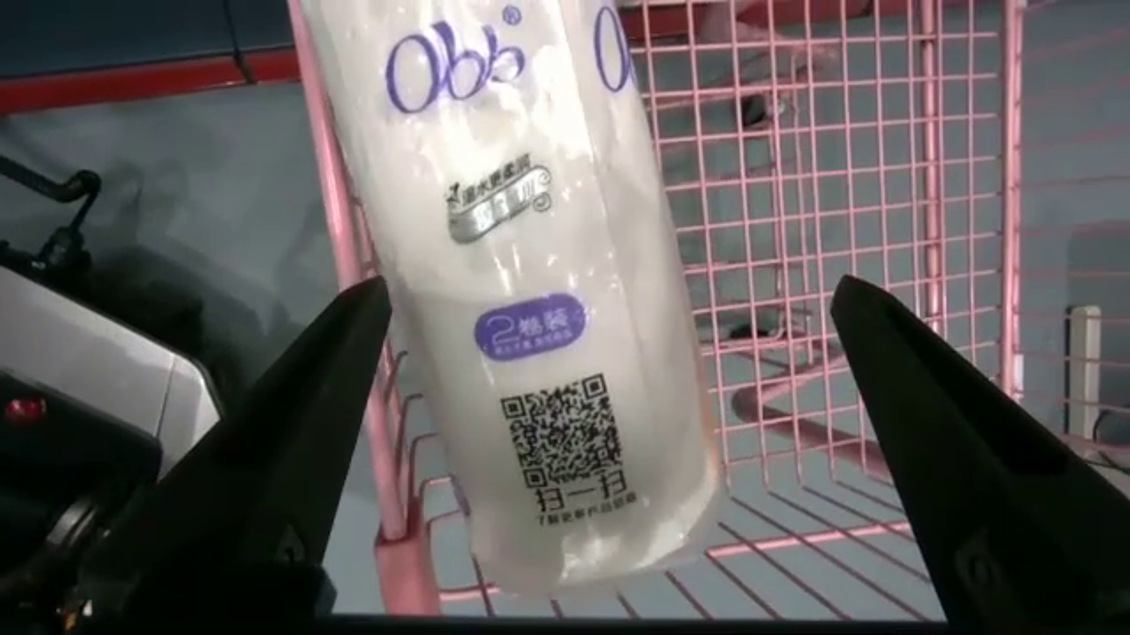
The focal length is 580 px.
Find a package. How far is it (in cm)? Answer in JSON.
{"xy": [491, 122], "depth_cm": 12.6}
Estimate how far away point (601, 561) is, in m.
0.145
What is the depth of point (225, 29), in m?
0.696
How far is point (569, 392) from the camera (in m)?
0.136
